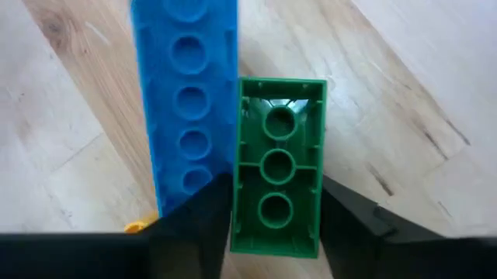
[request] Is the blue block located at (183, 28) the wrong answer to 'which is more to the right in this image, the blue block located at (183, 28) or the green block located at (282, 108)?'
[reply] yes
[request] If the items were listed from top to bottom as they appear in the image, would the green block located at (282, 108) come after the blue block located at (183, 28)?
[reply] yes
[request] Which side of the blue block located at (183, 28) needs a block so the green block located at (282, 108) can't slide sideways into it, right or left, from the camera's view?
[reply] right
